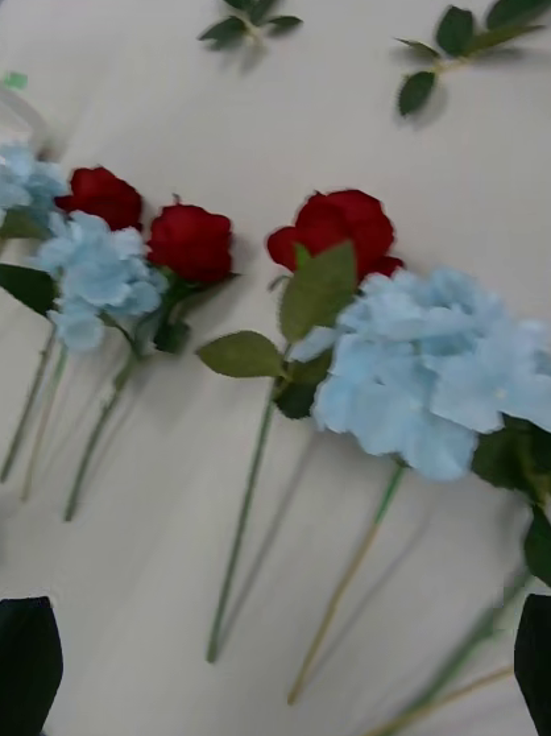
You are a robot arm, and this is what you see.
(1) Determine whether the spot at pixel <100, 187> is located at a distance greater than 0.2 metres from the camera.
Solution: Yes.
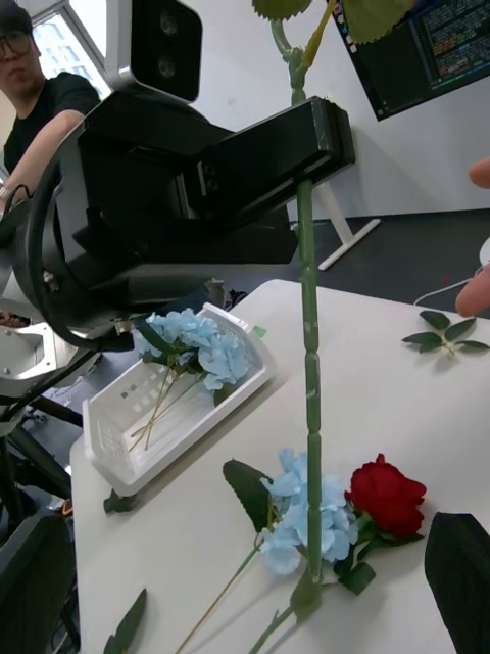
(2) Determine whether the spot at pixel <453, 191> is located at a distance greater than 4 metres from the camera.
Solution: No.
